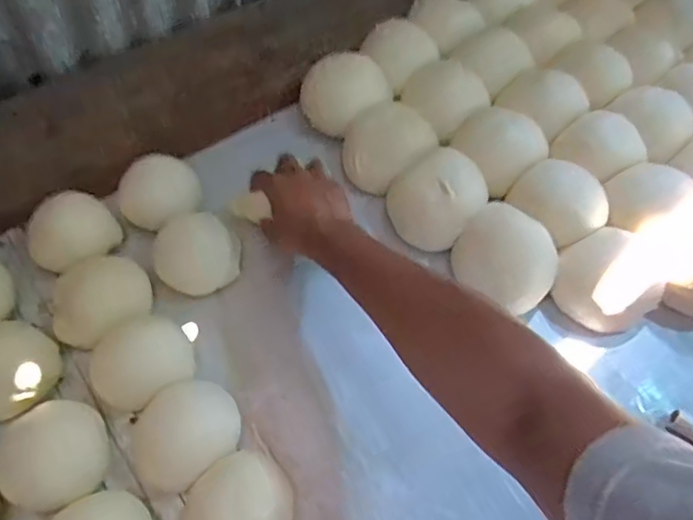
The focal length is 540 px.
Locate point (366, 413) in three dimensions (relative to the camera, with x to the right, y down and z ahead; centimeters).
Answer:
(1.9, 15.4, 54.9)

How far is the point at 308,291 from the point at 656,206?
1.370ft

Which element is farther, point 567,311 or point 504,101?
point 504,101

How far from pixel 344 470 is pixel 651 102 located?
0.60 m

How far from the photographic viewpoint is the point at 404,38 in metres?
0.78

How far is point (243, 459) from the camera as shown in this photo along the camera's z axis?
18.30 inches

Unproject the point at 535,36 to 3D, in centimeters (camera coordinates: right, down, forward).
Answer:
(29.0, -34.3, 83.5)

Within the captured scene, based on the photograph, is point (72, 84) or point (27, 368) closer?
point (27, 368)

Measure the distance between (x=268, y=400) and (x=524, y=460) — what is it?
0.28 meters

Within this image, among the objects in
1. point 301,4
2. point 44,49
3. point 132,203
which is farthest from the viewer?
point 301,4

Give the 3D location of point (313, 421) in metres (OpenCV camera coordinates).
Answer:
(-0.033, 0.159, 0.540)

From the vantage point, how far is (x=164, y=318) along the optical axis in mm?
552

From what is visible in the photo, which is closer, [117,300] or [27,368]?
[27,368]

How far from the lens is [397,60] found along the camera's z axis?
2.580 feet

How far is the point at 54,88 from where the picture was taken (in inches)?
29.03

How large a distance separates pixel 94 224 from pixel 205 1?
16.56 inches

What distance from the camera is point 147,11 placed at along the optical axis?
2.476ft

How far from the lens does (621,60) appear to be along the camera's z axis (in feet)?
2.56

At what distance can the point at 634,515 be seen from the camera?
24.9 centimetres

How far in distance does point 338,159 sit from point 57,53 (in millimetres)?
415

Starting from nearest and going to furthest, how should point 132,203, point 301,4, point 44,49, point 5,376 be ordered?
point 5,376
point 132,203
point 44,49
point 301,4

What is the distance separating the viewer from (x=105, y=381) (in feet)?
1.70

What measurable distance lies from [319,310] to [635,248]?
36.1 cm
